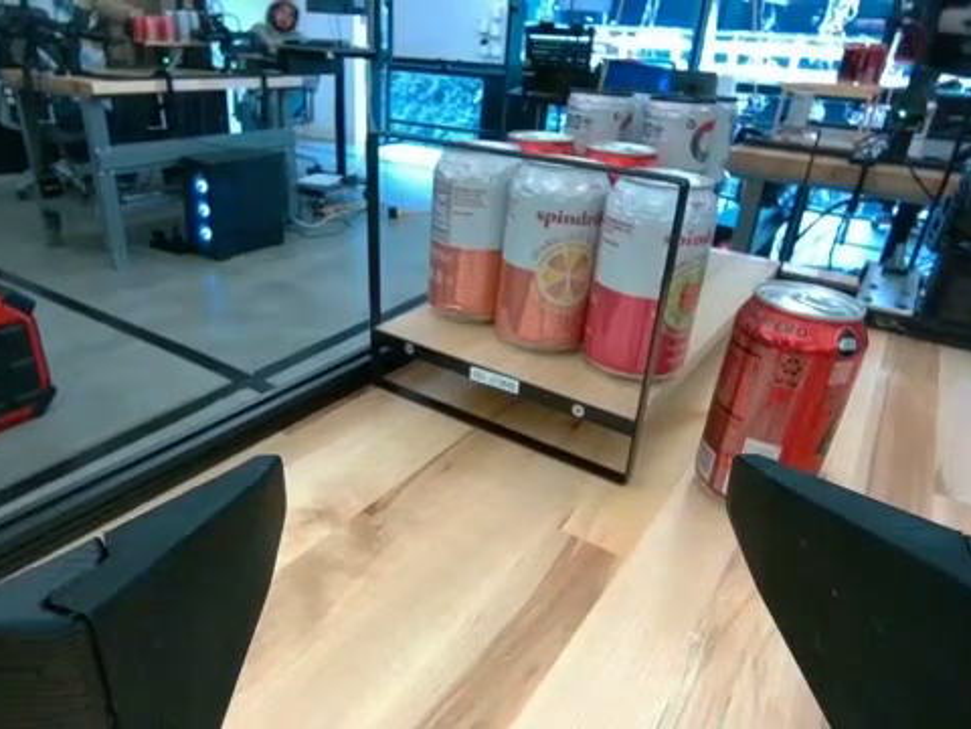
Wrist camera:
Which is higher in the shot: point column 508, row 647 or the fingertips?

the fingertips

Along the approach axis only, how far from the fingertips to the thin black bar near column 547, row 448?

269 mm

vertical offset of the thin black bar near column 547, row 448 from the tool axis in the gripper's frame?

130 mm down

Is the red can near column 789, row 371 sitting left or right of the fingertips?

right

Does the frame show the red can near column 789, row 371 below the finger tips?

no

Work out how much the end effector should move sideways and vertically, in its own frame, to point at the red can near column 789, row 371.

158 mm right; 56 mm down

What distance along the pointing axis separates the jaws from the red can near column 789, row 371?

205 mm

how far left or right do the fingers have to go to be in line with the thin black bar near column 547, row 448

51 mm right

